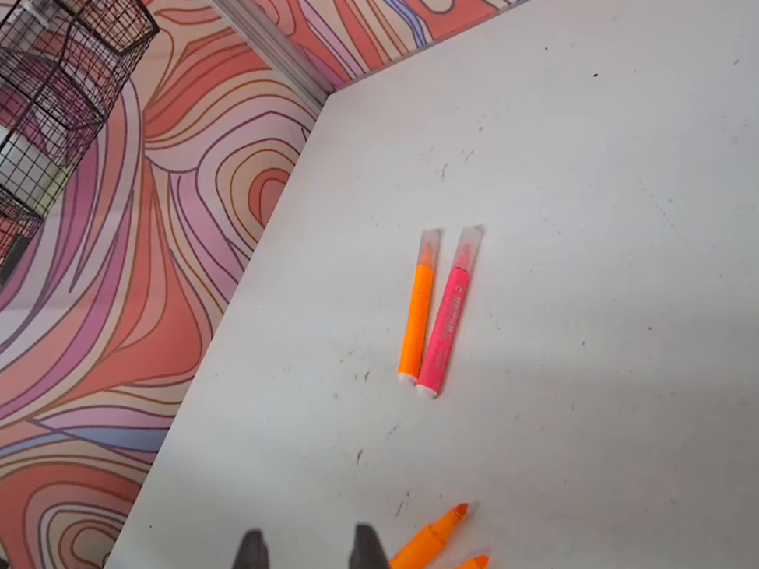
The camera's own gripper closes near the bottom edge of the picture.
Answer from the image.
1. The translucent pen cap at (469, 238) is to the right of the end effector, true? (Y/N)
Y
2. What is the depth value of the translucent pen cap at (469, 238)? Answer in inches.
17.3 in
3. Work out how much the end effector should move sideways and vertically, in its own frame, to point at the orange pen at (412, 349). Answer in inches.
right by 3.2 in, down by 6.1 in
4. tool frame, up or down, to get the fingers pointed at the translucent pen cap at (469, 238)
down
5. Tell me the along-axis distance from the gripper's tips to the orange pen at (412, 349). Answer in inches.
11.0 in
